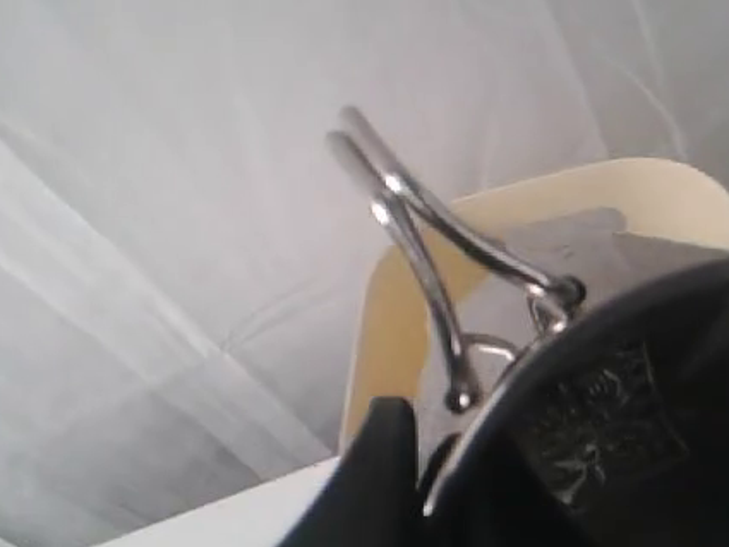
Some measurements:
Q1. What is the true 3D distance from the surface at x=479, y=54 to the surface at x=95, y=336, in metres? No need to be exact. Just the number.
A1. 0.30

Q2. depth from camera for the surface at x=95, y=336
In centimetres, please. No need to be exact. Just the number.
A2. 55

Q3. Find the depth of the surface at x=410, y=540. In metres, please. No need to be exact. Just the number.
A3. 0.08

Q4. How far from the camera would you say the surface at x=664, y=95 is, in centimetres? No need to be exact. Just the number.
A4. 46

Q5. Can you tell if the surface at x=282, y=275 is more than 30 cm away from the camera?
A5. yes

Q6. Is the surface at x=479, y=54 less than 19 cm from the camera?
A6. no

